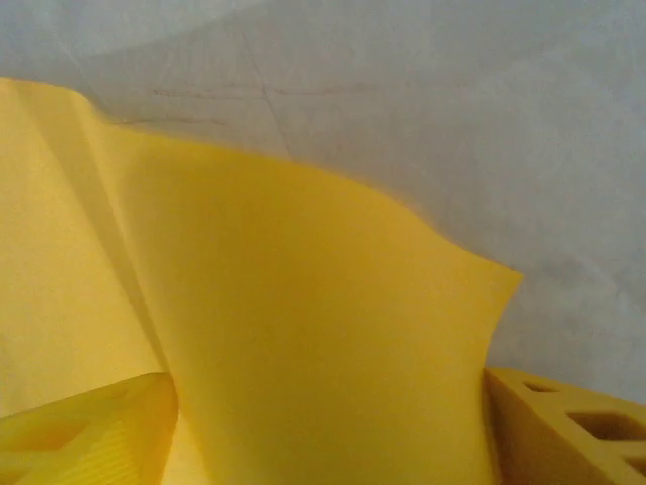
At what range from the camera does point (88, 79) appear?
0.324 feet

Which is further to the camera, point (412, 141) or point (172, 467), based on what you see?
point (172, 467)

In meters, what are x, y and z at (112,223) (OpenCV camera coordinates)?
(-0.054, -0.005, 0.104)

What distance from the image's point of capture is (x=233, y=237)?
9.5 cm

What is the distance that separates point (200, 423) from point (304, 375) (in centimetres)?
3.4

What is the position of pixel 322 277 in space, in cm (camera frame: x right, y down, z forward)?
(0.1, 0.8, 9.2)

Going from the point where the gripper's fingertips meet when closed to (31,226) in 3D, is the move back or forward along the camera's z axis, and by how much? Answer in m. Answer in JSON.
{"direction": "forward", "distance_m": 0.020}

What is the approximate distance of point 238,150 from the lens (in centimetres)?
9.3

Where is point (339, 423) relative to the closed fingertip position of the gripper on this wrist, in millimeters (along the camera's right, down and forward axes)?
(4, 9, 4)

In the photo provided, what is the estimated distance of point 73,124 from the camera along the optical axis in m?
0.102

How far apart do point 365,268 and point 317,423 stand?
0.138 ft

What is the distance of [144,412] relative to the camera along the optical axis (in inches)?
3.28

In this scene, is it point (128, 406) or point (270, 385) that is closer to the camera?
point (128, 406)

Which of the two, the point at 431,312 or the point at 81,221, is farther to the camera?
the point at 81,221

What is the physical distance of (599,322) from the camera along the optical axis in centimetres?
8.3

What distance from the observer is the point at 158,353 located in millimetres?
109

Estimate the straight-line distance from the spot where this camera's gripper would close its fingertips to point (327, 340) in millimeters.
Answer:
12

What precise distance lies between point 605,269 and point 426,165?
42mm

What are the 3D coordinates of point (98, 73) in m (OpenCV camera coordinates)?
(-0.055, -0.043, 0.098)

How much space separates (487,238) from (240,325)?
61mm

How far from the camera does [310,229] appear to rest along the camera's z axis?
0.296ft

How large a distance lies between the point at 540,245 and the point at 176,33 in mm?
94

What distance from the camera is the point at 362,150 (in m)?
0.087

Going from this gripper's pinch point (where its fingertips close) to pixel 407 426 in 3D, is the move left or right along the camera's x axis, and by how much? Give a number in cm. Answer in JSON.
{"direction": "right", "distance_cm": 1.9}
